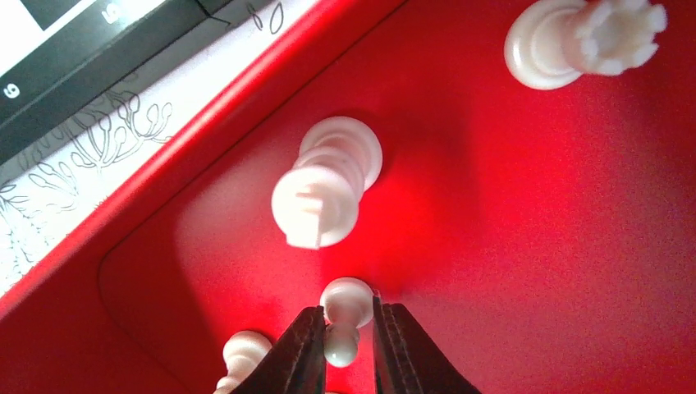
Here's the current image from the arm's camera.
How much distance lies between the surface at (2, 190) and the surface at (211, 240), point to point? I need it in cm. 6.9 centimetres.
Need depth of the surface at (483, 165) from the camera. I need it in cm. 8.4 centimetres.
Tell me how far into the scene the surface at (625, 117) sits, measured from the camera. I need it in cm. 7.7 centimetres.
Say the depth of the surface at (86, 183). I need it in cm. 10.3 centimetres.
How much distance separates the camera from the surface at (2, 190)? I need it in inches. 4.2 inches.
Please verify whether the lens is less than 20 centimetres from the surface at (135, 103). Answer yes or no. Yes.
